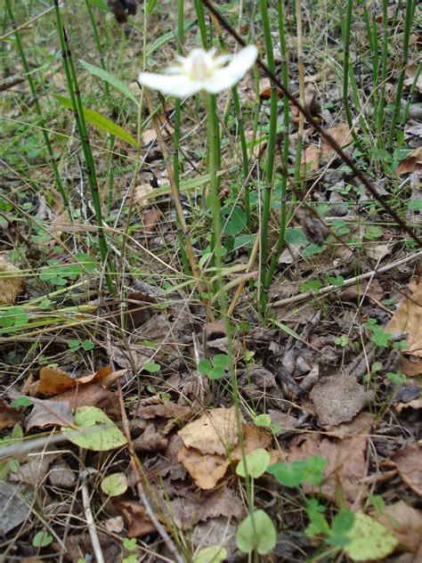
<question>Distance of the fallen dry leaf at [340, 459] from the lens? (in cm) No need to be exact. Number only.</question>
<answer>29</answer>
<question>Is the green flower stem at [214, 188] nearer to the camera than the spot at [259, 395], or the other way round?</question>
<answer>green flower stem at [214, 188]</answer>
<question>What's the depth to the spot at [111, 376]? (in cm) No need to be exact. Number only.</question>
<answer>34</answer>
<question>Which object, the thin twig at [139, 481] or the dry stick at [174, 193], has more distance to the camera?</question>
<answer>dry stick</answer>
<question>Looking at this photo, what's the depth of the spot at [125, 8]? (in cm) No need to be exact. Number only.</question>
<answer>35</answer>
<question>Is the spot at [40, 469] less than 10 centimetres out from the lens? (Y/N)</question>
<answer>N.</answer>
